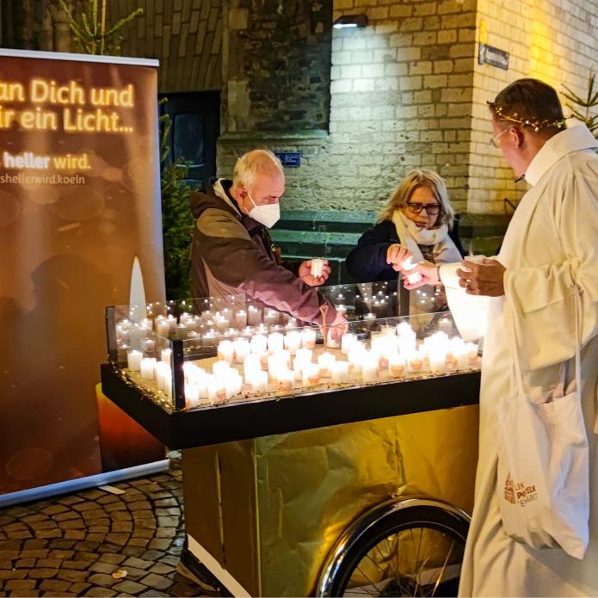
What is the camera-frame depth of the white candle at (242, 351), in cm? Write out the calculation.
Edges: (240, 337), (241, 363)
Real size across the view ≈ 9.9 cm
Apparent size = √((241 − 240)² + (363 − 337)²) = 26 px
Focal length ≈ 750 px
Distance from the camera = focal length × real size / apparent size = 750 × 9.9 / 26 = 285.6 cm
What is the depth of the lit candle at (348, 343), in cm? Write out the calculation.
Edges: (349, 332), (349, 354)
Real size across the view ≈ 8.0 cm
Apparent size = 354 − 332 = 22 px
Distance from the camera = focal length × real size / apparent size = 750 × 8.0 / 22 = 272.7 cm
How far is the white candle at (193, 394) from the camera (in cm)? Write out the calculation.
Edges: (190, 382), (192, 408)
Real size across the view ≈ 8.5 cm
Apparent size = √((192 − 190)² + (408 − 382)²) = 26 px
Distance from the camera = focal length × real size / apparent size = 750 × 8.5 / 26 = 245.2 cm
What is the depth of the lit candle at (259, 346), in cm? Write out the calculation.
Edges: (258, 334), (258, 354)
Real size across the view ≈ 7.7 cm
Apparent size = 354 − 334 = 20 px
Distance from the camera = focal length × real size / apparent size = 750 × 7.7 / 20 = 288.8 cm
